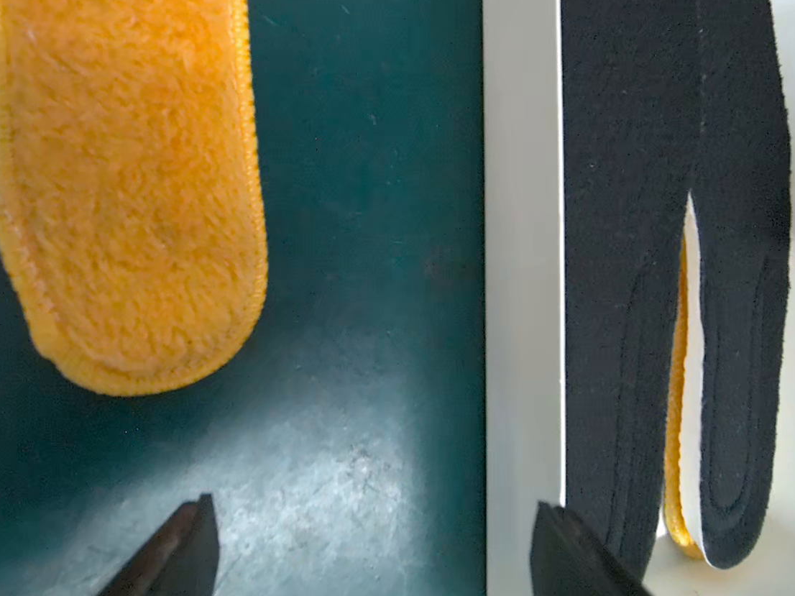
Query: Vertical misalignment, gripper frame, to the fuzzy orange insole at (121, 103): how much and which way? Give it in mm.
Result: 68 up
Query: Along the line the hand is pointing, how far ahead of the fingertips does the fuzzy orange insole at (121, 103) lie? Give it in mm. Leave out the unit.
Result: 53
Query: In this wrist-cam shot, is the fuzzy orange insole at (121, 103) on the left or the right side of the fingers?
Result: left
